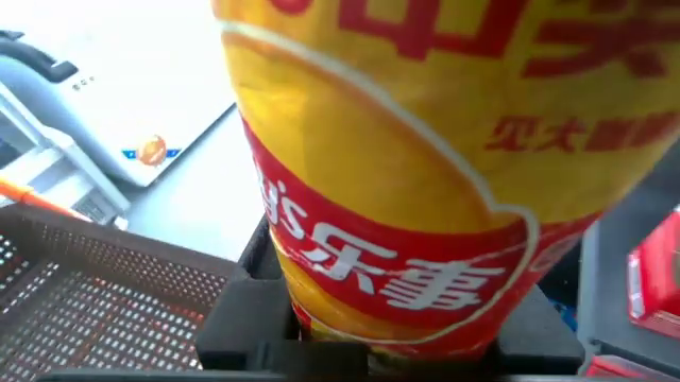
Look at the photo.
What's the z-distance of the spot at pixel column 189, row 351 from the camera?
[A] 17.4 cm
[B] 166.6 cm
[C] 78.4 cm
[D] 36.9 cm
Answer:
D
